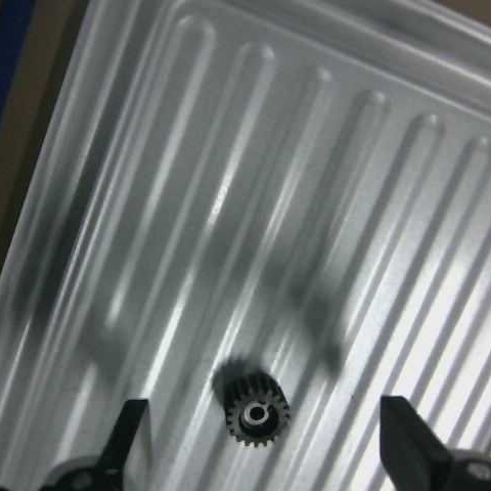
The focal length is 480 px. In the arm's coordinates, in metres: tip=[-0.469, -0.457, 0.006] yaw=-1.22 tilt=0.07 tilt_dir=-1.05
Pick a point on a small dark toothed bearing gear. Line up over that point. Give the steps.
Small dark toothed bearing gear: pixel (257, 406)
Where the gripper would land: (263, 416)
Offset right in the image ≈ -0.002 m
Offset up in the image ≈ 0.004 m
Image right, in the arm's axes = (cos(yaw), sin(yaw)) = (cos(-1.22), sin(-1.22)) = (0.344, -0.939)
Image up, in the arm's axes = (-sin(yaw), cos(yaw)) = (0.939, 0.344)
Move = offset right · image right + offset up · image up = -0.002 · (0.344, -0.939) + 0.004 · (0.939, 0.344) = (0.003, 0.003) m
New position = tip + move = (-0.469, -0.457) + (0.003, 0.003) = (-0.466, -0.454) m
Distance to move = √(0.003² + 0.003²) = 0.004 m
Already lined up (within 0.02 m)? 0.004 < 0.02, so yes
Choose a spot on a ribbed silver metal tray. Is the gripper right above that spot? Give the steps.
Ribbed silver metal tray: pixel (302, 189)
Where the gripper would land: (263, 416)
Offset right in the image ≈ 0.015 m
Offset up in the image ≈ 0.075 m
Image right, in the arm's axes = (cos(yaw), sin(yaw)) = (cos(-1.22), sin(-1.22)) = (0.344, -0.939)
Image up, in the arm's axes = (-sin(yaw), cos(yaw)) = (0.939, 0.344)
Move = offset right · image right + offset up · image up = 0.015 · (0.344, -0.939) + 0.075 · (0.939, 0.344) = (0.076, 0.012) m
New position = tip + move = (-0.469, -0.457) + (0.076, 0.012) = (-0.393, -0.445) m
Distance to move = √(0.076² + 0.012²) = 0.077 m
Lined up (within 0.02 m)? 0.077 ≥ 0.02, so no
